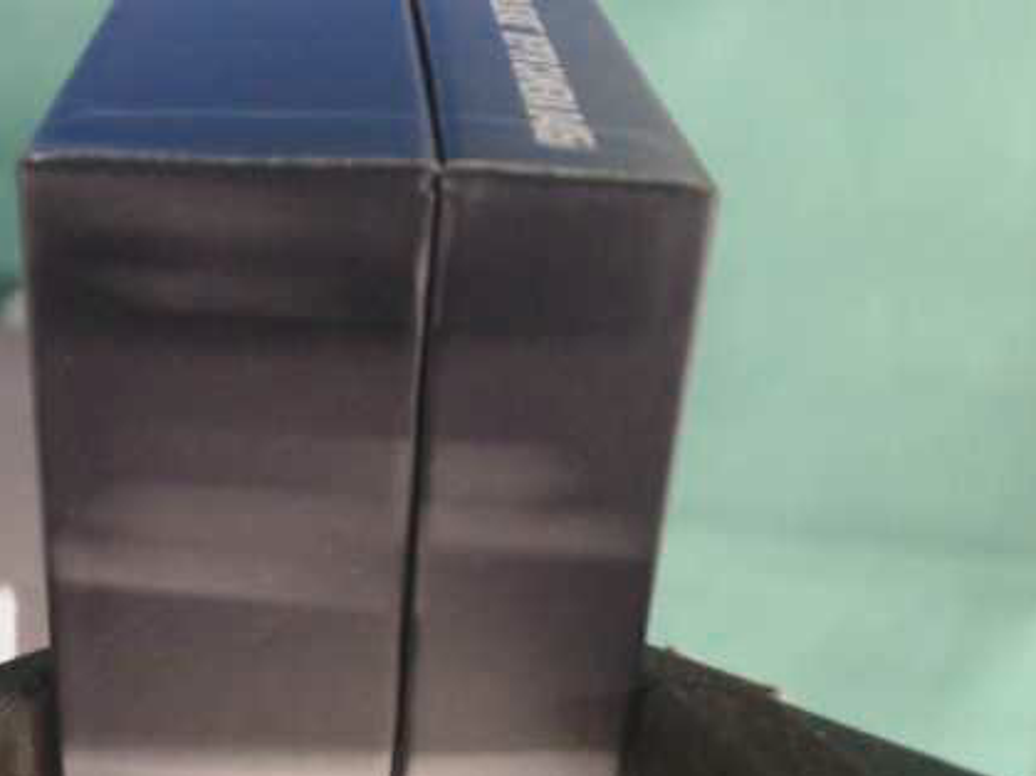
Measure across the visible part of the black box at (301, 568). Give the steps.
True span ≈ 4.6 cm
Edges: (48, 568), (653, 568)
Apparent span = 653 − 48 = 605 px
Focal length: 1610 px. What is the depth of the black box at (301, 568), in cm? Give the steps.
Distance = focal length × true span ÷ apparent span = 1610 × 4.6 ÷ 605 = 12.2 cm
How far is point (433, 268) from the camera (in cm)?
10.6
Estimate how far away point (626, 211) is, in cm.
10.5
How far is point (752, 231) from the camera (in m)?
0.425
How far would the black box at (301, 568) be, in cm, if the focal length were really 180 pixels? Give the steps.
Distance = focal length × true span ÷ apparent span = 180 × 4.6 ÷ 605 = 1.4 cm
